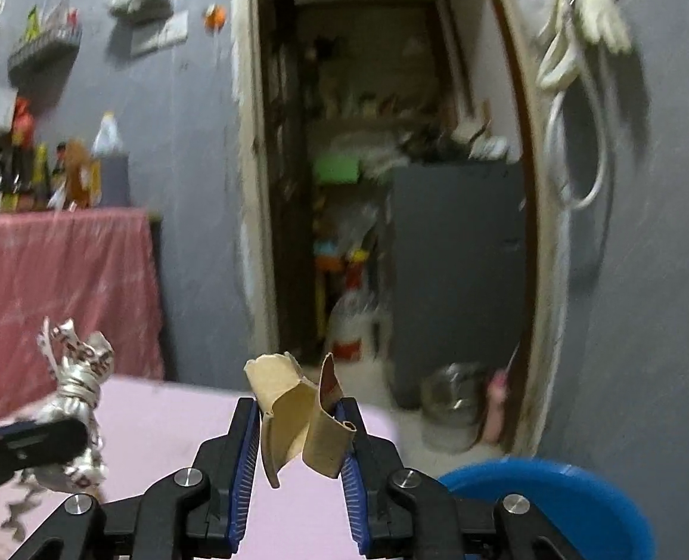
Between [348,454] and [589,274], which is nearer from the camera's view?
[348,454]

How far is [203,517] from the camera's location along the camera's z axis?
61 millimetres

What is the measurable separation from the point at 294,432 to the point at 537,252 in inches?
34.68

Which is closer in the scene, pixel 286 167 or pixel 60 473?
pixel 60 473

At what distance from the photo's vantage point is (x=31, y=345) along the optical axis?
0.37m

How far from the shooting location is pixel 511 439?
0.90 metres

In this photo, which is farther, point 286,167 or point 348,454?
point 286,167

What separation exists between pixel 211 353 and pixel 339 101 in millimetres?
1651

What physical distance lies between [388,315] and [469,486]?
3.201 ft

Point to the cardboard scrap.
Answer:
(304, 410)

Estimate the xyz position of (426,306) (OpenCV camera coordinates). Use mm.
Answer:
(266, 81, 1163)

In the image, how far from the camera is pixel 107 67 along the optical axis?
0.72 meters

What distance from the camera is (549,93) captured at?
60.8 cm

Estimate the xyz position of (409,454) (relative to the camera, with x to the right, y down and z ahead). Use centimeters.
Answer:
(20.8, 51.2, 100.1)

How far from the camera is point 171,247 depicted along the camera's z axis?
799 mm

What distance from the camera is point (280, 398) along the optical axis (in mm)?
104

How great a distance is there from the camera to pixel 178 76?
0.73m

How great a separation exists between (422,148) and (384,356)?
86.3 cm
